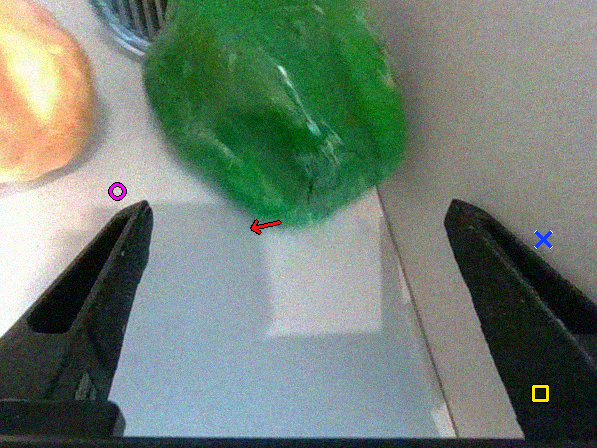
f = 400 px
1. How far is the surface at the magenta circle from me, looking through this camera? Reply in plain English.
0.156m, roughly.
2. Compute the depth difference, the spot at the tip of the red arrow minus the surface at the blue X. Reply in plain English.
That's about 0.061m.
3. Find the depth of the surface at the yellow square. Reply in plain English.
0.087m.
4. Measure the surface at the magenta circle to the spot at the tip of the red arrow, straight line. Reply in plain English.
It's about 0.056m.
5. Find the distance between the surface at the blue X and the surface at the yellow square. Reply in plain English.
It comes to 0.039m.
